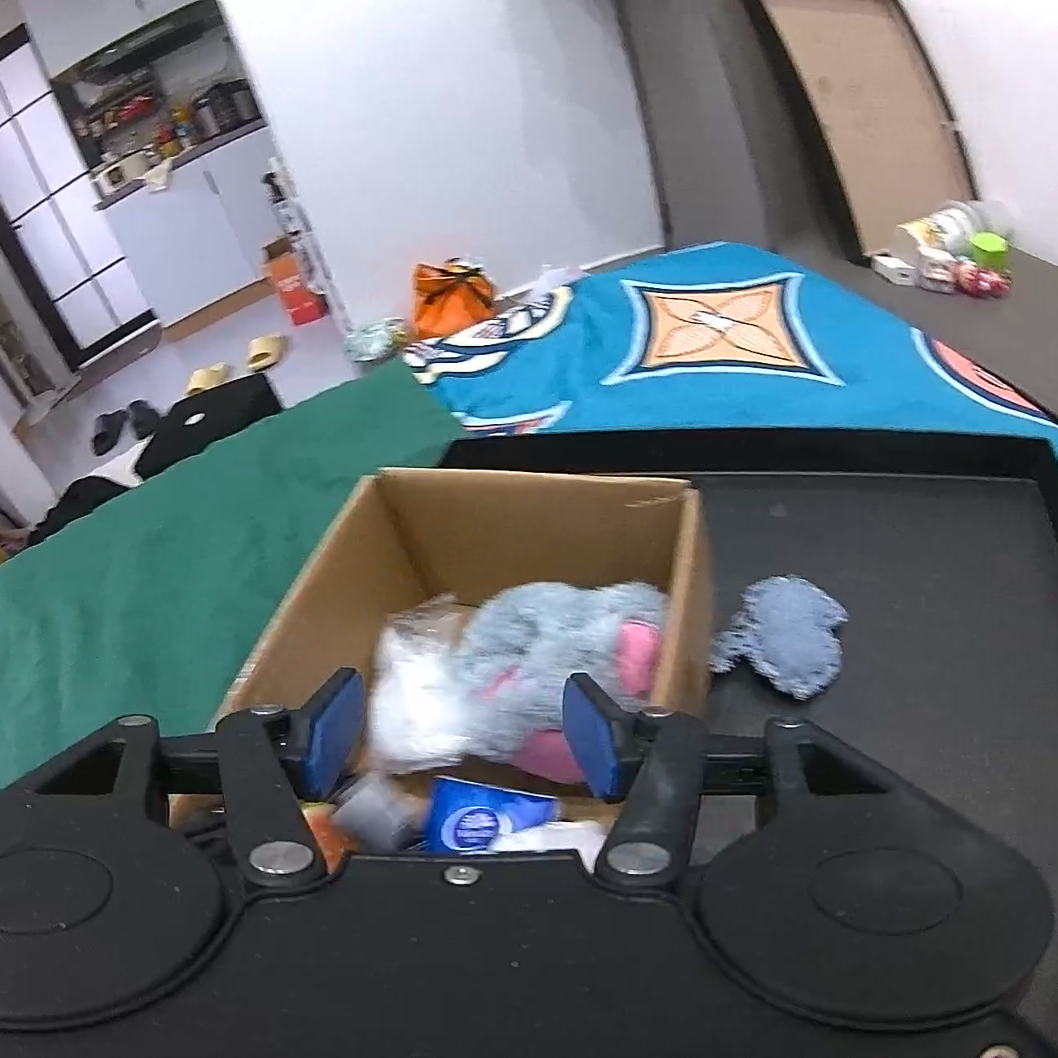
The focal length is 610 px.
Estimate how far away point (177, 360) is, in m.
2.095
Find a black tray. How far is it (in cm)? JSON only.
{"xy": [953, 548], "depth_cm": 23.8}
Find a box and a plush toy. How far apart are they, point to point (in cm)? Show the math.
Box: at (306, 306), depth: about 182.5 cm
Plush toy: at (536, 633), depth: about 21.1 cm
Gap in the image plane: about 93.8 cm
Depth gap = 182.5 - 21.1 = 161.4 cm
Total distance = sqrt(gap in the image plane^2 + depth gap^2) = sqrt(93.8^2 + 161.4^2) = 186.7 cm
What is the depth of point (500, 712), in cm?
20.2
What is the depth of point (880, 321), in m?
0.383
